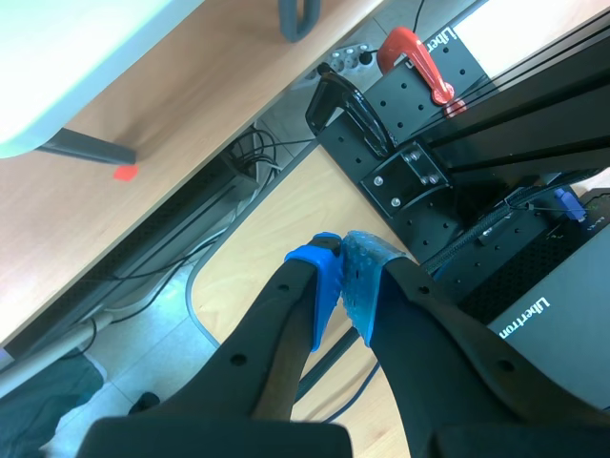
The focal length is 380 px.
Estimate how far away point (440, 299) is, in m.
0.088
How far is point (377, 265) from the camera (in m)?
0.107
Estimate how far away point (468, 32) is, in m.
0.415
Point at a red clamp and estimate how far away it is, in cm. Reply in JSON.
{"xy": [401, 43], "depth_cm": 39.7}
